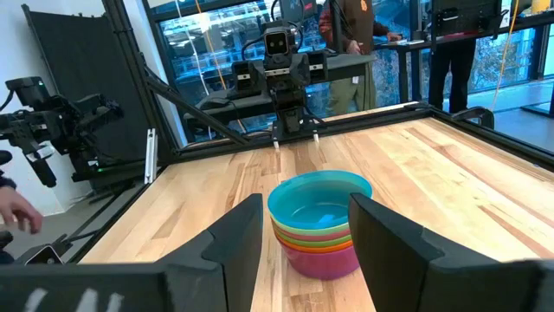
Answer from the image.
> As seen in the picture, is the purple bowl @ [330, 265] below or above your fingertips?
below
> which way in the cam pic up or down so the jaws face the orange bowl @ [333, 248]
down
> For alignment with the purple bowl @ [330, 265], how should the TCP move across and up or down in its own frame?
39 mm to the right, 151 mm down
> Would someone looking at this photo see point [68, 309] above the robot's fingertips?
no
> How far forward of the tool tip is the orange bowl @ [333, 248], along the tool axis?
128 mm
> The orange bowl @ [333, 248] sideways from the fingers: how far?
39 mm to the right
